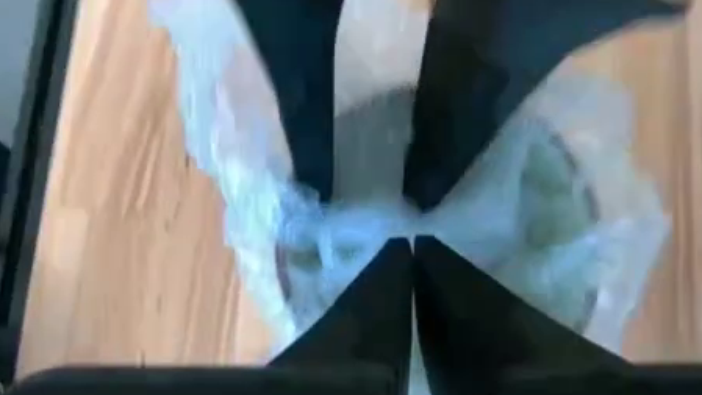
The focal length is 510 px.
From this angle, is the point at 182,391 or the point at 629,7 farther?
the point at 629,7

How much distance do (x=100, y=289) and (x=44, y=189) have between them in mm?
56

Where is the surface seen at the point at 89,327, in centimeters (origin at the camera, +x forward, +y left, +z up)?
(22.3, 11.1, -5.5)

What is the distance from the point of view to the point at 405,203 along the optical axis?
128 mm

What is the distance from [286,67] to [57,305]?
18.8cm

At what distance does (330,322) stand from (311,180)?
0.165 ft

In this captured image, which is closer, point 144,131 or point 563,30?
point 563,30

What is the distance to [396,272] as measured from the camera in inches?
3.39

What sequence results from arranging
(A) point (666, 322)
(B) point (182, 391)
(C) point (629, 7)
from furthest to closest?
(A) point (666, 322) → (C) point (629, 7) → (B) point (182, 391)

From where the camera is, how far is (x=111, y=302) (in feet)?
0.738

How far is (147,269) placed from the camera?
22.7 centimetres

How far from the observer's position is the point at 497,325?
0.067m

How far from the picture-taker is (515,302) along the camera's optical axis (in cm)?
7.4

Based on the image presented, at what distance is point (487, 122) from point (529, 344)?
2.37 inches

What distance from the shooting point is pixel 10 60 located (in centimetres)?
25.1

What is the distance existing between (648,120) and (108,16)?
26.6cm

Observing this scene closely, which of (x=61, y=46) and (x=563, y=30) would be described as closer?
(x=563, y=30)

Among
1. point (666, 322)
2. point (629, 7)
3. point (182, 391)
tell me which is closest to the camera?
point (182, 391)

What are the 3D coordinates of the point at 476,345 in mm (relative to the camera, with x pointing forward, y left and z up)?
(67, -17, -20)

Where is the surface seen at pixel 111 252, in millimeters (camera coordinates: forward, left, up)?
(229, 106, -24)

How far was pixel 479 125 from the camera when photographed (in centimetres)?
11.1

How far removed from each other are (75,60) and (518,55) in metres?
0.225

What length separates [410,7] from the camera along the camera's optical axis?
0.807 feet
